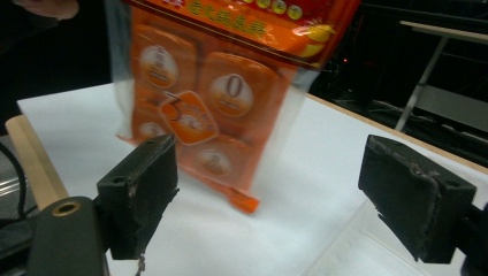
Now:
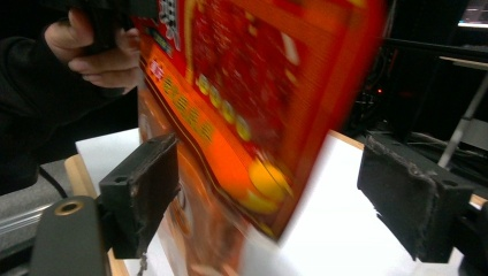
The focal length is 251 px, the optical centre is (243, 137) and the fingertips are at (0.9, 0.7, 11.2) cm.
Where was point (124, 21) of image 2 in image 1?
out of view
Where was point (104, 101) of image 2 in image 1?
[32, 31]
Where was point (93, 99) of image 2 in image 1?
[19, 29]
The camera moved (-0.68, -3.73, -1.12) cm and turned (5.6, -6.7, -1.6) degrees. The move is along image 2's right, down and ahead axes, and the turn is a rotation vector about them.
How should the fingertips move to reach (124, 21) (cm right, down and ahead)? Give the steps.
Same point in image 1: out of view, so can't triangulate
Depth by eye ≈ 20.5 cm
Right of the camera = (x - centre x) * depth / focal length = (124 - 243) * 20.5 / 251 = -9.7 cm
Down from the camera = (y - centre y) * depth / focal length = (21 - 137) * 20.5 / 251 = -9.5 cm
From the fingertips = (right, down, depth) - fingertips = (-9.7, -9.5, 20.5) - (0.9, 0.7, 11.2) = (-10.6, -10.2, 9.3) cm
Is that point where the fingertips would close? no
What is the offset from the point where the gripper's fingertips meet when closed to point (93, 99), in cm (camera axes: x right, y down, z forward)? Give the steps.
Same point in image 1: (19, 29)
Lens distortion: small
Without the rotation = (19, 29) rotated by (-5.6, 6.7, 1.6) degrees = (76, 60)
Parallax in y = 60 - 99 = -39 px
Pixels from centre = 60 - 137 = -77 px
Depth = (focal length * move down - pixels from centre * move ahead) / parallax = (251 * (-3.73) - (-77) * (-1.12)) / (-39) = (-936.23 - 86.24) / (-39) = -1022.47 / (-39) = 26.2 cm
Right of the camera = (x - centre x) * depth / focal length = (93 - 243) * 26.2 / 251 = -15.7 cm
Down from the camera = (y - centre y) * depth / focal length = (99 - 137) * 26.2 / 251 = -4.0 cm
From the fingertips = (right, down, depth) - fingertips = (-15.7, -4.0, 26.2) - (0.9, 0.7, 11.2) = (-16.6, -4.7, 15.0) cm
Is that point where the fingertips would close? no
